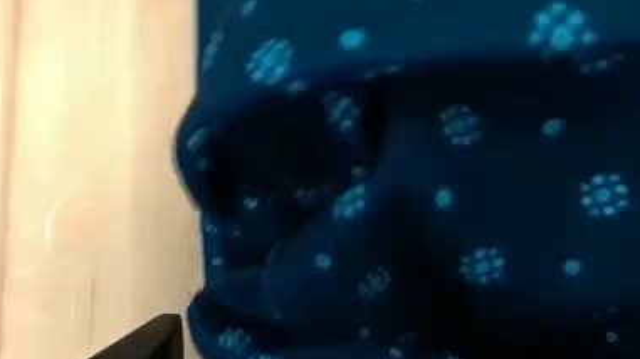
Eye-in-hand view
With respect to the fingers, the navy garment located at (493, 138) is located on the right.
